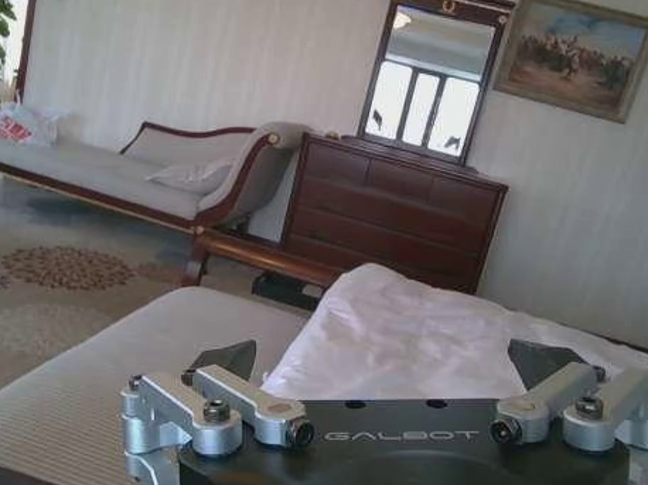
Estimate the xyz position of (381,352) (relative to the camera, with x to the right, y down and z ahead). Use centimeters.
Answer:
(11.3, 21.6, 109.9)

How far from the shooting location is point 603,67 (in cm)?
317.1

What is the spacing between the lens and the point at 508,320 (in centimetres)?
147.0

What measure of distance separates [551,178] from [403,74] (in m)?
1.116

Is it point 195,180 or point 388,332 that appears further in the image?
point 195,180

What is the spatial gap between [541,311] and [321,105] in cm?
193.3

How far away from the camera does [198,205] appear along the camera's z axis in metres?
3.066

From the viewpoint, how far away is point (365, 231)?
10.380 feet

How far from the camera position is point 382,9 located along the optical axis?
11.039 feet

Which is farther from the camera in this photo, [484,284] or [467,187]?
[484,284]

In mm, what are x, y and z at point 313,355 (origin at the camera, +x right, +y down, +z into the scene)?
(-18, 203, 1016)

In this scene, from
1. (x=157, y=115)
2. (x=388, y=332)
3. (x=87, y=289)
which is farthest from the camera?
(x=157, y=115)

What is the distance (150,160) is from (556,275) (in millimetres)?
2726

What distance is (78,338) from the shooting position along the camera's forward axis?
2.150m

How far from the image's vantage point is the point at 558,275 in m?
3.463

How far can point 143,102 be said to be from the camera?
377.5cm

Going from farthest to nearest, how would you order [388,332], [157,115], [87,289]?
[157,115], [87,289], [388,332]

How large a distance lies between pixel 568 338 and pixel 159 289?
1.942 meters

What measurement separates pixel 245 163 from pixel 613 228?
2.255 meters

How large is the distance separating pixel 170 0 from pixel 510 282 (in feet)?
9.360

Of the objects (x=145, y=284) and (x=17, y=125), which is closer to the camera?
(x=145, y=284)

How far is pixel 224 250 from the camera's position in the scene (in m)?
1.745

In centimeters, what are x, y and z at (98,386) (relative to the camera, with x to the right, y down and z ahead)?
(-43.1, 27.5, 109.7)
